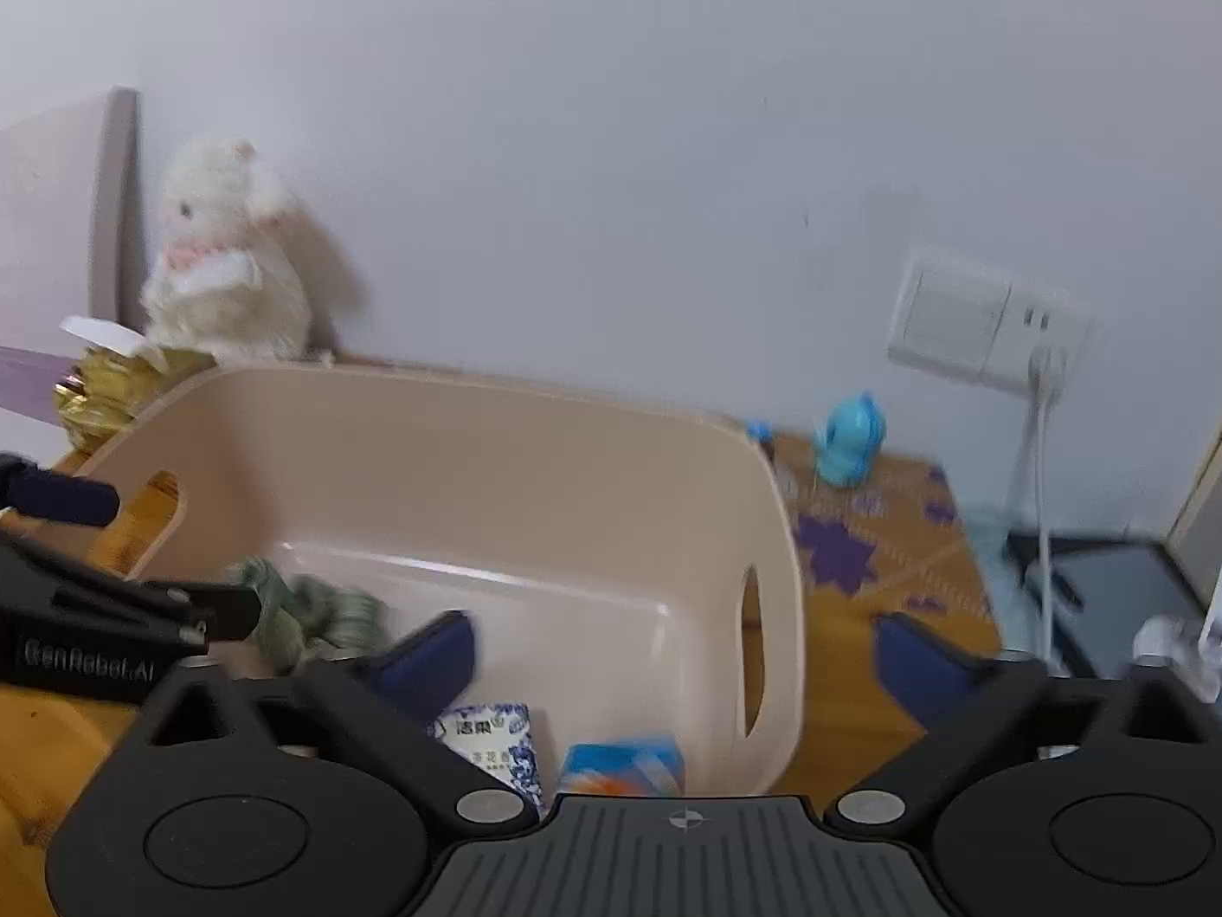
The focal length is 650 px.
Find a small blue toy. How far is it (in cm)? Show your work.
Location: (853, 436)
Edges: (828, 484), (868, 395)
Apparent size = √((868 − 828)² + (484 − 395)²) = 98 px
True size ≈ 7.7 cm
Distance from the camera = focal length × true size ÷ apparent size = 650 × 7.7 ÷ 98 = 51.1 cm
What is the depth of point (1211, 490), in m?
0.526
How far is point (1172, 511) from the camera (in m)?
0.571
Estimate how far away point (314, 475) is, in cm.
31.9
